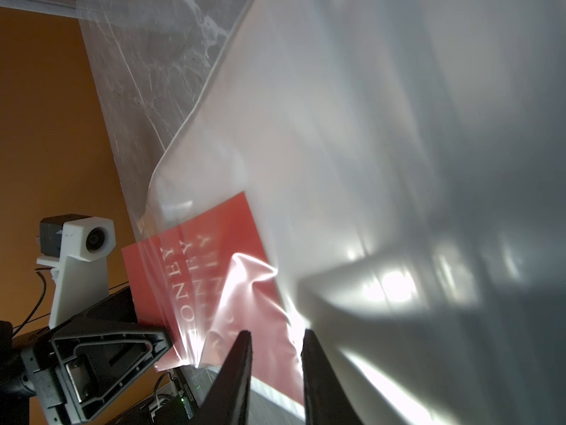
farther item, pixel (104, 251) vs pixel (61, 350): pixel (104, 251)
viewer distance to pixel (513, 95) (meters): 0.05
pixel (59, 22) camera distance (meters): 0.48
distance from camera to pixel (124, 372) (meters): 0.18
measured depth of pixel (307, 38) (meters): 0.07
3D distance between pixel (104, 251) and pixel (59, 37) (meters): 0.55
